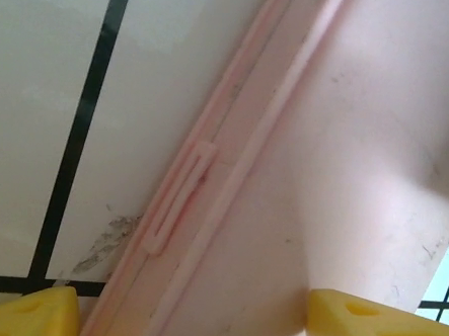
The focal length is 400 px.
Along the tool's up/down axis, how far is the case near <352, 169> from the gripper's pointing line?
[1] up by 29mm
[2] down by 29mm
1
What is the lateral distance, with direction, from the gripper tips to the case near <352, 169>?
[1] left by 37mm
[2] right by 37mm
2
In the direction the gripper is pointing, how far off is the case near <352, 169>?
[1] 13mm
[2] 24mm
1
